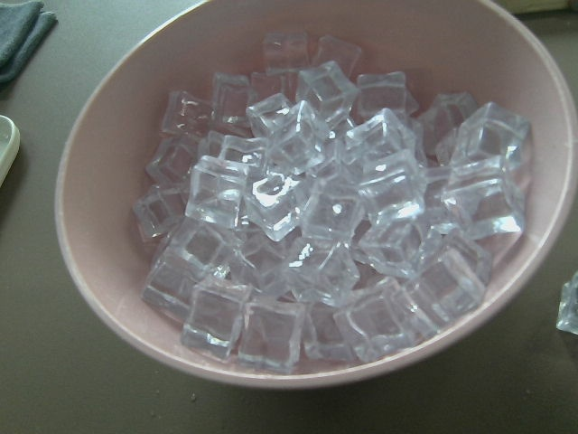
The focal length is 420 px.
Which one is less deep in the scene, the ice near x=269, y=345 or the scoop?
The ice.
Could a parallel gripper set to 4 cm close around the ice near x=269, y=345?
Yes.
